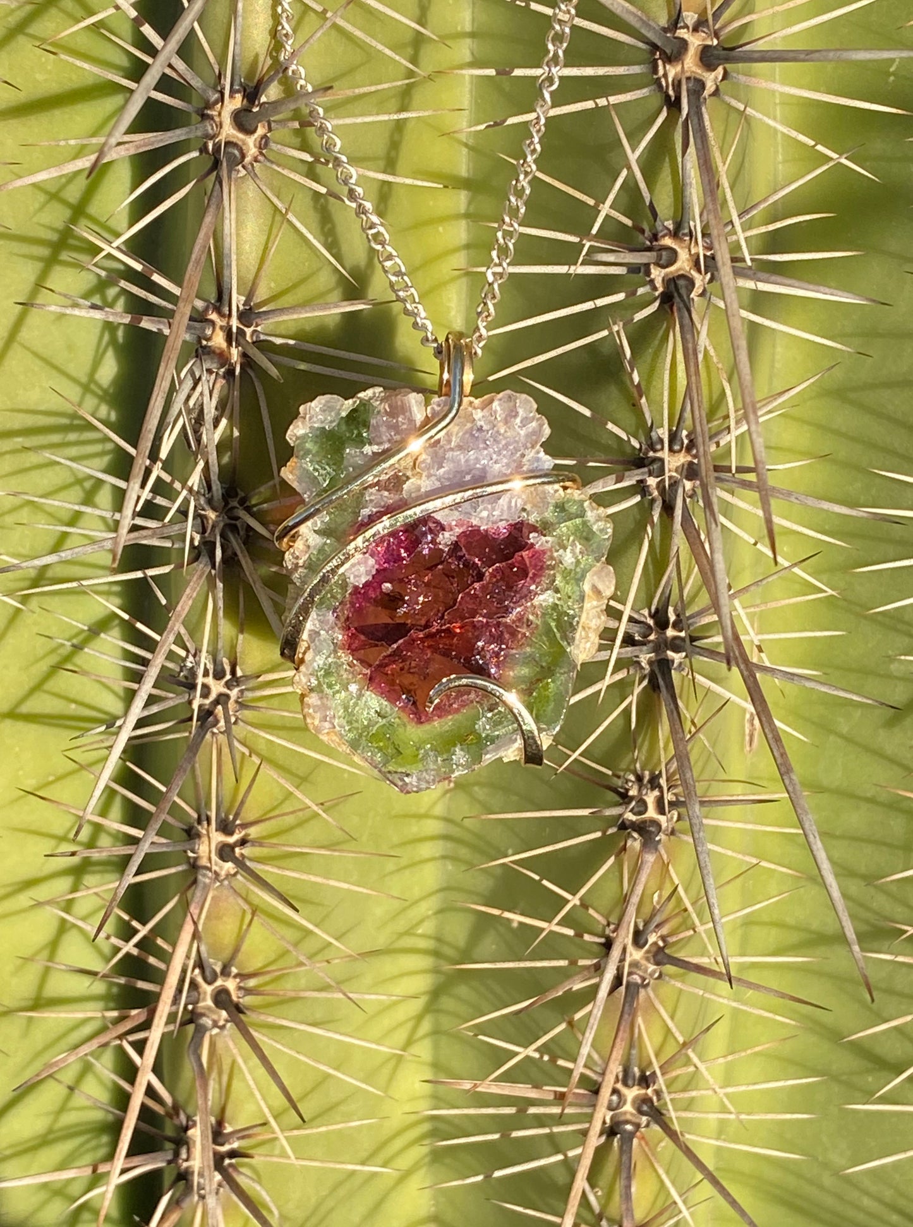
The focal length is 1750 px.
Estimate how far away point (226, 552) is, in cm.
14.2
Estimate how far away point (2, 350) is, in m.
0.145
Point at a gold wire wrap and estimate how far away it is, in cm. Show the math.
Position in the image: (393, 525)
Edge pixels: (282, 633), (577, 478)
Size in the image = √((577 - 282)² + (633 - 478)²) = 333 px
Actual size ≈ 2.6 cm
Depth = focal length · actual size / size in the image = 1750 · 2.6 / 333 = 13.7 cm
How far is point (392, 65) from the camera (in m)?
0.140
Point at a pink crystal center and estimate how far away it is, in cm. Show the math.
Position in the image: (442, 610)
Edge pixels: (368, 674), (535, 529)
Size in the image = √((535 - 368)² + (674 - 529)²) = 221 px
Actual size ≈ 1.8 cm
Depth = focal length · actual size / size in the image = 1750 · 1.8 / 221 = 14.3 cm
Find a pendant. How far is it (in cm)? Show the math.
Position in the image: (438, 580)
Edge pixels: (420, 395), (457, 775)
Size in the image = √((457 - 420)² + (775 - 395)²) = 382 px
Actual size ≈ 3.0 cm
Depth = focal length · actual size / size in the image = 1750 · 3.0 / 382 = 13.7 cm
